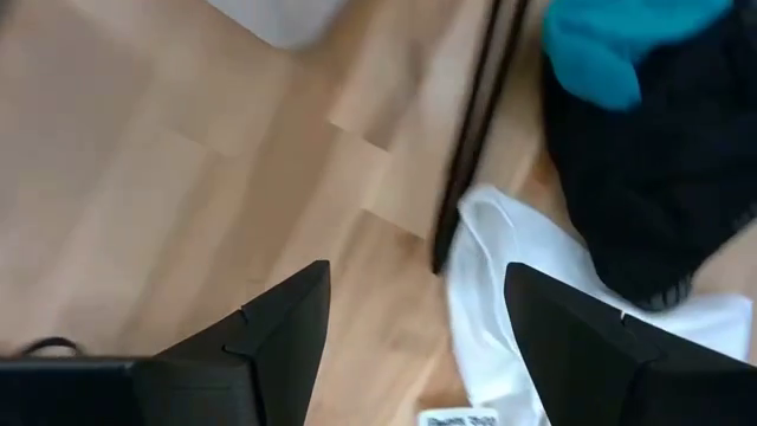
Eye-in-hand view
If the white cloth at 505,234 were pushed sideways toward the image's nearest edge, would it go left or right?

Right.

Which edge of the photo, left or right, is the white cloth at 505,234 farther from?

Left.

